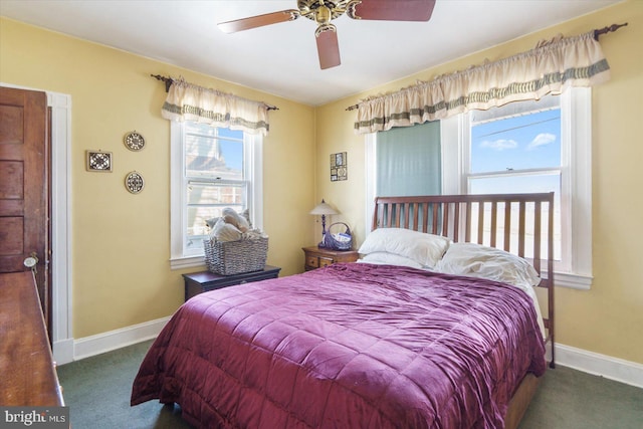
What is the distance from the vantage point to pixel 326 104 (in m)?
4.21

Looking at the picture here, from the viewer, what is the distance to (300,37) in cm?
255

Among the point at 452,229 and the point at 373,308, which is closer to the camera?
the point at 373,308

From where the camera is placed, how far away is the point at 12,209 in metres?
1.97

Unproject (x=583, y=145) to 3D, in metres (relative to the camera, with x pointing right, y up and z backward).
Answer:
(1.94, 0.51, -2.31)

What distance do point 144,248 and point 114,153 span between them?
888mm

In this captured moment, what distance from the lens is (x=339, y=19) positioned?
232cm

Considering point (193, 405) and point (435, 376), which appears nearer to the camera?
point (435, 376)

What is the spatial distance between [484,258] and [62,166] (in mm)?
3328

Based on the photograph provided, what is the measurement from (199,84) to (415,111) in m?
2.23

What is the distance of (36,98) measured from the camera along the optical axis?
6.66ft

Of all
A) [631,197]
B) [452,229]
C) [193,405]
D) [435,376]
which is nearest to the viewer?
[435,376]

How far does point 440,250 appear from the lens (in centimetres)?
263

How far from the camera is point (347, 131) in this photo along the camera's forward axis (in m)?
3.93

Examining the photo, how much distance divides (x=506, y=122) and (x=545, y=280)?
136 cm

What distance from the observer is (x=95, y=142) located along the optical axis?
2629mm

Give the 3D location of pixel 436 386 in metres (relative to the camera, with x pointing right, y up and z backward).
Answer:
(0.37, -0.55, -1.00)

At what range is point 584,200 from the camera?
2309 mm

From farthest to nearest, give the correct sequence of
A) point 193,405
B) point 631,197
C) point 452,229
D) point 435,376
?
point 452,229 > point 631,197 > point 193,405 > point 435,376

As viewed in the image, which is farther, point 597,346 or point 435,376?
point 597,346

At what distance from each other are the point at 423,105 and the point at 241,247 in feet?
7.48

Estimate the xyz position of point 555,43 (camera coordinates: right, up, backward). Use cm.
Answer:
(176, 128, -235)

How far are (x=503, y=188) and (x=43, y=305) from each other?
3719mm
